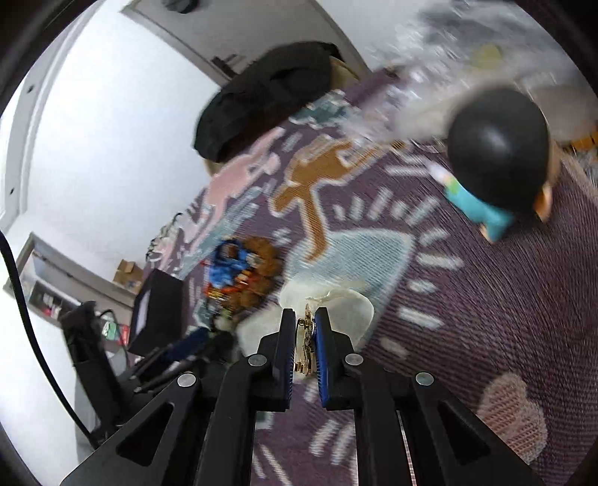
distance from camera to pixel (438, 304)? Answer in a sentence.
Seen from the camera, pixel (438, 304) lies at a depth of 11.6 cm.
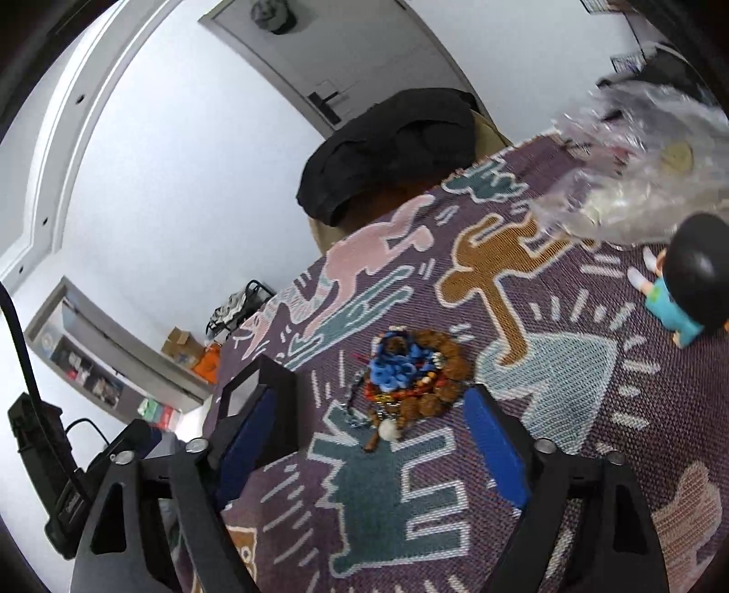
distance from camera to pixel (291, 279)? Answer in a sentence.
Seen from the camera, pixel (291, 279) lies at a depth of 197.8 cm.
